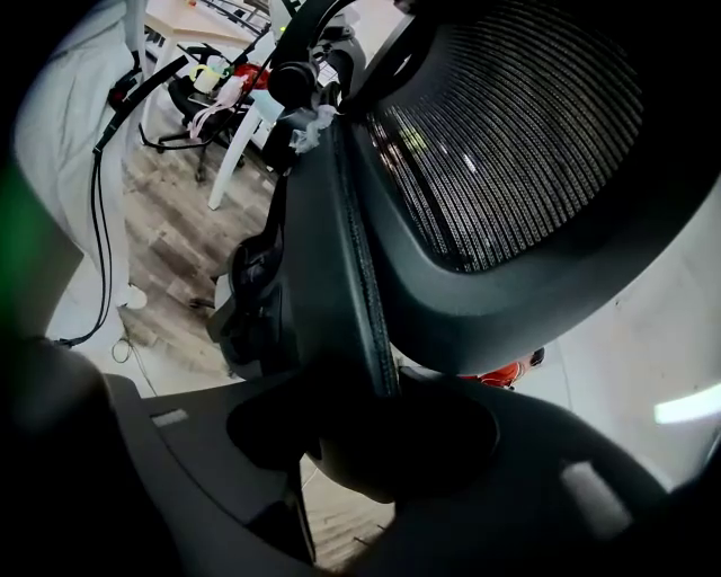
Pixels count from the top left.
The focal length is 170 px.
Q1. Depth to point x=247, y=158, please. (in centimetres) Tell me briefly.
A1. About 115 centimetres from the camera.

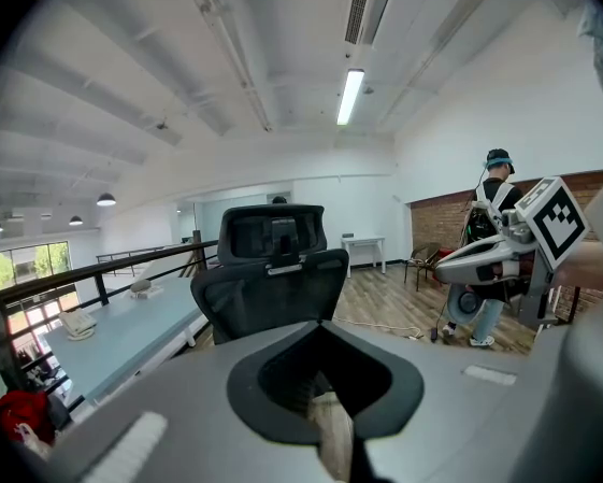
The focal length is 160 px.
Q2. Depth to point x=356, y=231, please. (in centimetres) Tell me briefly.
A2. About 343 centimetres from the camera.

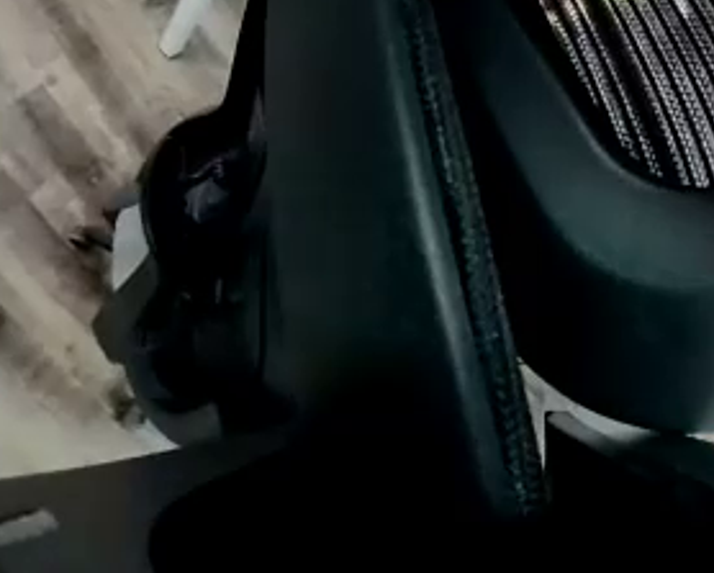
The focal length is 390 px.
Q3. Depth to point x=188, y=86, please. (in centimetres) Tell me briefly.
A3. About 112 centimetres from the camera.

